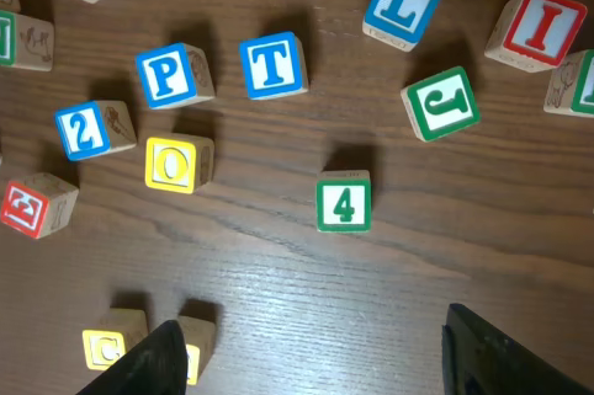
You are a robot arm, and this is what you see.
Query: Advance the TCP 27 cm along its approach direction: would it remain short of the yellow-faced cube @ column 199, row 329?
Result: no
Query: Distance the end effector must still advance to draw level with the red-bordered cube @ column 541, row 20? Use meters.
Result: 0.135 m
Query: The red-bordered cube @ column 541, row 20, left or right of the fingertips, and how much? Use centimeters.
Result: right 11.2 cm
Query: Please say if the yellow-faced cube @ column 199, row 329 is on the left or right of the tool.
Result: left
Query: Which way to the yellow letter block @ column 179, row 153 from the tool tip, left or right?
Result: left
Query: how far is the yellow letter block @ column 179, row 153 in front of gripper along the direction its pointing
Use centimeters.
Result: 14.5 cm
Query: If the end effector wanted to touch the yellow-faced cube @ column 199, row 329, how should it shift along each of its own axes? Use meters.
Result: left 0.072 m, down 0.124 m, forward 0.140 m
